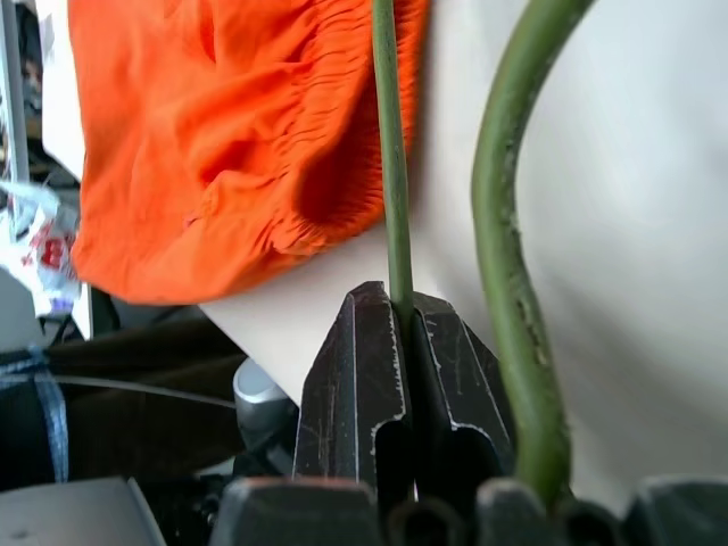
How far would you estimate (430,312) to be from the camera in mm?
75

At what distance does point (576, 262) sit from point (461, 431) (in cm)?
5.7

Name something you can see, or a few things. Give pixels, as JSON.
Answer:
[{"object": "wire hanger", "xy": [391, 183]}]

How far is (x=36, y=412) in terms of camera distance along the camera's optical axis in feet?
2.11

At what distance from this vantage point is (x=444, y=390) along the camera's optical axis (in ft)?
0.20

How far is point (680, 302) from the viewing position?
0.279 feet

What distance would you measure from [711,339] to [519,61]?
0.07m

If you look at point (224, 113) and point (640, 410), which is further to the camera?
point (224, 113)

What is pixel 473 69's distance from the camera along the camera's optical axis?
0.11 metres

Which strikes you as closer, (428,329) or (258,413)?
(428,329)

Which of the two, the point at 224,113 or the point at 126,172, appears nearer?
the point at 224,113

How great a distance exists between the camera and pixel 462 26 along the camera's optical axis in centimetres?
10.7

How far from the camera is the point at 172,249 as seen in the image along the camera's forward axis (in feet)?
0.67

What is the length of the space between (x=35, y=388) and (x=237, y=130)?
0.72 meters

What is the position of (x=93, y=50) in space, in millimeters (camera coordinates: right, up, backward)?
(-147, 124, -249)

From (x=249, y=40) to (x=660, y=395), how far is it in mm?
146

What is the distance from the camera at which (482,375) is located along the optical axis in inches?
2.49

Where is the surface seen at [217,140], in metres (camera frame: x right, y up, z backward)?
(-0.049, 0.046, -0.158)
